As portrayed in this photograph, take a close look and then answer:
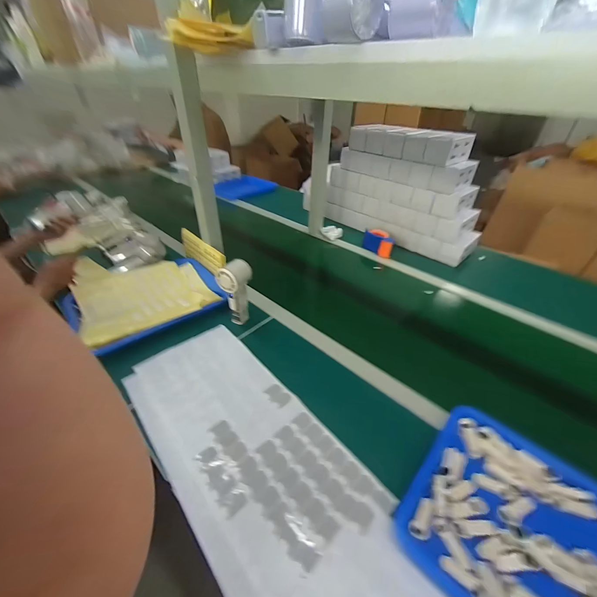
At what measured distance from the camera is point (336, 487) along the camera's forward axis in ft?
1.290

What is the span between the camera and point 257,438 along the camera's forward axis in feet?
1.453

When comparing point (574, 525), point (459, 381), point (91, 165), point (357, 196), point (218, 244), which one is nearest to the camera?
point (574, 525)

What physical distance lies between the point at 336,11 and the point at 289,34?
0.095 meters

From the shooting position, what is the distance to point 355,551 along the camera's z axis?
33.7 cm

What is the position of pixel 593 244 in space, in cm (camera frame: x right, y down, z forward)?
(187.3, -34.4, 175.4)

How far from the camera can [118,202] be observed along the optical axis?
3.548 feet

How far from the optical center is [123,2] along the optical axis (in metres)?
0.956

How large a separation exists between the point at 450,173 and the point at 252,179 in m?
1.156

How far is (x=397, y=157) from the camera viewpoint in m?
0.902

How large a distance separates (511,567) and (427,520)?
9.3 centimetres

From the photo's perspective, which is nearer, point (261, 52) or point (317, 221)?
point (261, 52)

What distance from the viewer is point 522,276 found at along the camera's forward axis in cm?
86.8

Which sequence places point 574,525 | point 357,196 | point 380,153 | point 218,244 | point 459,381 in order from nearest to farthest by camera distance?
point 574,525 → point 459,381 → point 218,244 → point 380,153 → point 357,196

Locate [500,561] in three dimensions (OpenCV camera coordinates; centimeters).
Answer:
(24.0, 31.2, 32.4)

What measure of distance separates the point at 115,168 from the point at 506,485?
6.928ft

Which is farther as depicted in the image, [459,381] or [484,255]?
[484,255]

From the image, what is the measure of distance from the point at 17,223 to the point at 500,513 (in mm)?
1776

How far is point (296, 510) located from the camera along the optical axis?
36.9 centimetres

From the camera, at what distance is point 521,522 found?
0.359 meters

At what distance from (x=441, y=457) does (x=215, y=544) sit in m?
0.333

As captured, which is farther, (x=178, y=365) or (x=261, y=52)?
(x=178, y=365)

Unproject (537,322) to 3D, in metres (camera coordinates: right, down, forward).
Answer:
(0.628, 0.064, 0.722)
